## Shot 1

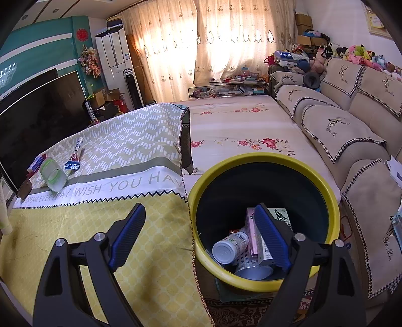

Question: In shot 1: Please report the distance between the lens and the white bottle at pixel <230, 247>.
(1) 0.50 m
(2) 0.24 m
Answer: 2

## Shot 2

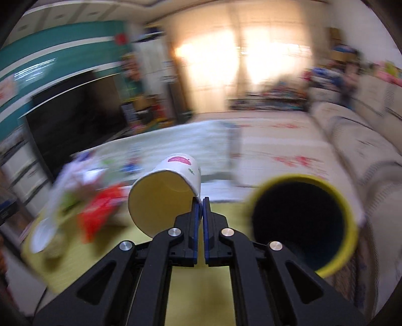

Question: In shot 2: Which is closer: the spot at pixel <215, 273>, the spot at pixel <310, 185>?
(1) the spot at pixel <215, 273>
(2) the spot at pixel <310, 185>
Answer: 1

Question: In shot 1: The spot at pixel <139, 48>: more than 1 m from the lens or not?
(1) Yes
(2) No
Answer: 1

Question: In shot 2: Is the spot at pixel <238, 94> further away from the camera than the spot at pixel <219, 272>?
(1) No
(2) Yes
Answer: 2

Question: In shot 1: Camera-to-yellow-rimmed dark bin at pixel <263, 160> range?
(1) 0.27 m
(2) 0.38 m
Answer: 1

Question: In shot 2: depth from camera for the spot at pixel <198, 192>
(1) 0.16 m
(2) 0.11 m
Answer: 2

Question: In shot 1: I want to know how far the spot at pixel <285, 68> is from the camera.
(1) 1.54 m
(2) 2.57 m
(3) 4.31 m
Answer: 1

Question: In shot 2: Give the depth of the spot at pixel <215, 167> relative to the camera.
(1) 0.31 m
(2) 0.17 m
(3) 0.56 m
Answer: 1

